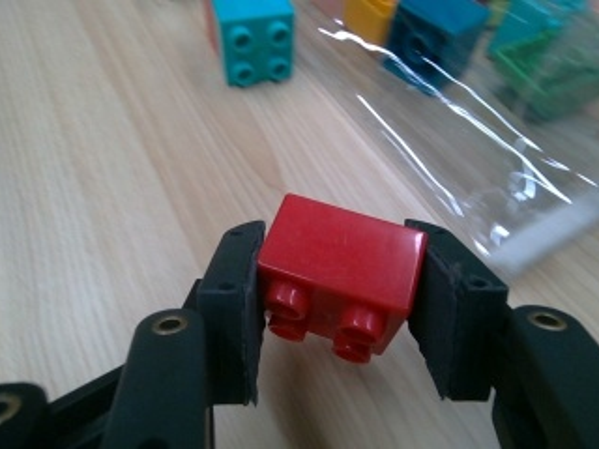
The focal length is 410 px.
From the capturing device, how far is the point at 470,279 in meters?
0.068

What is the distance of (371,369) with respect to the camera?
12.0 cm

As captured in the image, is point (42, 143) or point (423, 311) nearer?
point (423, 311)

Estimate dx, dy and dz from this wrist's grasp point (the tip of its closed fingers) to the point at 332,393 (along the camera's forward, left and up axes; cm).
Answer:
(0.3, 0.0, -4.2)

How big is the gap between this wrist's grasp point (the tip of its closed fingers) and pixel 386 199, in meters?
0.051

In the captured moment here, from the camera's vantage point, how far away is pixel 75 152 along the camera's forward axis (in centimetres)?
16.0

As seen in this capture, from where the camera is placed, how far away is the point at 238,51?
0.551 feet

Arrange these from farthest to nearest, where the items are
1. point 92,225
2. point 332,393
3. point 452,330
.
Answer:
point 92,225 → point 332,393 → point 452,330

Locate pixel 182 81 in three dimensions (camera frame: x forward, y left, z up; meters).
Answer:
(0.186, 0.053, 0.065)

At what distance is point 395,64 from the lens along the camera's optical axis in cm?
19.2

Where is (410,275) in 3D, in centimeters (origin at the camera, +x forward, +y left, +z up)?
(6.9, -1.9, -0.9)

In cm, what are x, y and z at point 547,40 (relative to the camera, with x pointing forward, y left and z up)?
(18.4, -11.3, 8.4)

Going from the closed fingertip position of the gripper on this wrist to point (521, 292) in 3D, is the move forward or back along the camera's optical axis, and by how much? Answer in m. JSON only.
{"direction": "forward", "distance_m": 0.023}

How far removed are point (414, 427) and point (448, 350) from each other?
5.4cm

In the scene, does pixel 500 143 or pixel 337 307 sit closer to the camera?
pixel 337 307

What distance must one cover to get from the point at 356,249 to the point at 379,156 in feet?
0.339

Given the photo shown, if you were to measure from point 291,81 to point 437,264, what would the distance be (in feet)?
0.459

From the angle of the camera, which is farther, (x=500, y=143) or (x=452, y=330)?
(x=500, y=143)

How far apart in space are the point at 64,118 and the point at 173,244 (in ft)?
0.265

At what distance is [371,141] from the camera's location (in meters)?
0.171

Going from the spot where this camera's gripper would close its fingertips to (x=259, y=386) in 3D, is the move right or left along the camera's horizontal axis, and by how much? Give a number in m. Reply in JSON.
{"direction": "left", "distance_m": 0.021}

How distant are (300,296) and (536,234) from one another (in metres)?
0.097

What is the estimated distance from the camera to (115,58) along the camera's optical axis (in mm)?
193

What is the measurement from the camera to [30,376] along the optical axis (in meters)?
0.114

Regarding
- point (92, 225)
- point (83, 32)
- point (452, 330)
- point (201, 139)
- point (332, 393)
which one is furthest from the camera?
point (83, 32)

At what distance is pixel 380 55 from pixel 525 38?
0.222 feet

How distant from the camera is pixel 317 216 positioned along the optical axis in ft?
0.245
